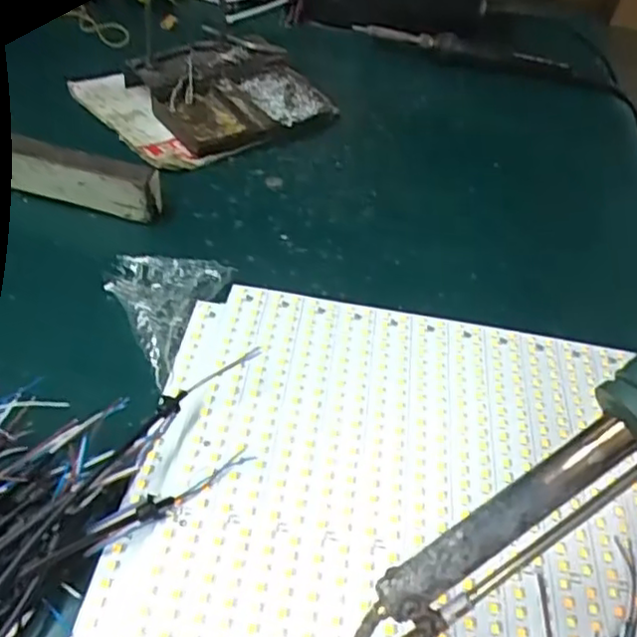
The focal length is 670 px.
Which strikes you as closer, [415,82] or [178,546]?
[178,546]

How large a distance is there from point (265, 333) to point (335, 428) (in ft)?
0.197

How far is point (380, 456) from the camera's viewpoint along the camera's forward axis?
0.272 m

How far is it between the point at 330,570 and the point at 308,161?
0.939 ft

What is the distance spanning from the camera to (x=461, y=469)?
0.273 metres

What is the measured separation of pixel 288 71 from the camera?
0.494m

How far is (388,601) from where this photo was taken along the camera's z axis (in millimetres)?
187

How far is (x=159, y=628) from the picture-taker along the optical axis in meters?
0.215

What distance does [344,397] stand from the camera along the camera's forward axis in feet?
0.958

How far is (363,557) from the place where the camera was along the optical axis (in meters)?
0.241

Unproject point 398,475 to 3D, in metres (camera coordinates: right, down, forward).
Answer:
(0.032, 0.063, 0.268)

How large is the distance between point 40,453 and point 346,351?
13.7 cm

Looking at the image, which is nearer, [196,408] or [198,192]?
[196,408]

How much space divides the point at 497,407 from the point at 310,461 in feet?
0.297

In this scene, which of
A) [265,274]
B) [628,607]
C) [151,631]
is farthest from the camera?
[265,274]

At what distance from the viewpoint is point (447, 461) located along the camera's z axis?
0.275 metres

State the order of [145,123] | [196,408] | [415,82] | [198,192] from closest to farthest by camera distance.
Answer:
1. [196,408]
2. [198,192]
3. [145,123]
4. [415,82]

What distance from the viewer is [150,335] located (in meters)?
0.309

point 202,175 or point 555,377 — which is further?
point 202,175

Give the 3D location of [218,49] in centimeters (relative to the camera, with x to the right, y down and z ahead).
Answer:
(-7.2, -19.4, 48.1)

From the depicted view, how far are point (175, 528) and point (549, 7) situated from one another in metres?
2.721

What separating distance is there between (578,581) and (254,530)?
0.394 ft

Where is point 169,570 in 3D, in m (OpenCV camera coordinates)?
(-0.051, 0.086, 0.229)
